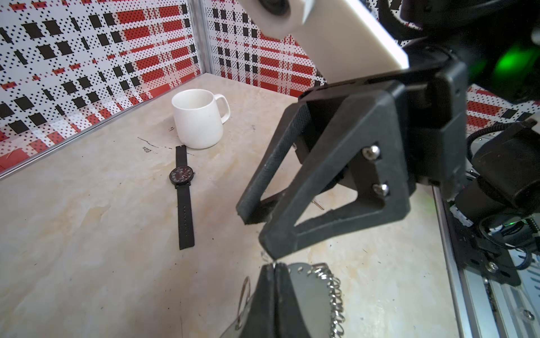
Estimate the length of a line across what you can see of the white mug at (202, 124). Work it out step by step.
Real size: about 11.8 cm
Edge pixels: (197, 88), (206, 147)
Size in pixels = sqrt((206 - 197)^2 + (147 - 88)^2) = 60 px
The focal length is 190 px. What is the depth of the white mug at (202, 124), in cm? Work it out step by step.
Depth = focal length * real size / size in pixels = 190 * 11.8 / 60 = 37.4 cm
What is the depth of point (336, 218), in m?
0.098
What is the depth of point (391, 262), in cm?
26.9
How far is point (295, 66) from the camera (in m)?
0.602
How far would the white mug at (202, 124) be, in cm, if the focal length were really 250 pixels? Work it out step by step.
Depth = focal length * real size / size in pixels = 250 * 11.8 / 60 = 49.2 cm
